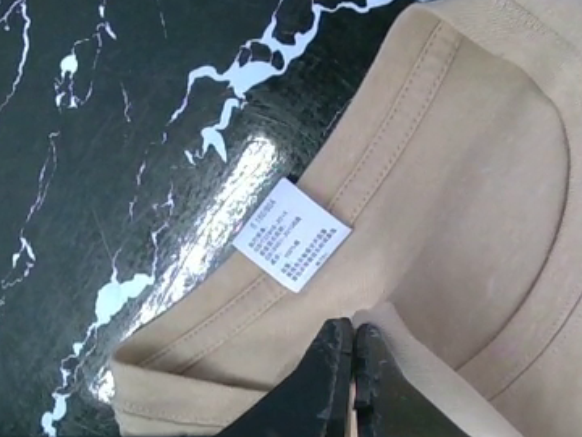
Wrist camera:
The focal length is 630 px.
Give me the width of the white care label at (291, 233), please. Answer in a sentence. I'd say 30 mm.
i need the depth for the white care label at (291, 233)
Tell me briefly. Estimated at 223 mm.
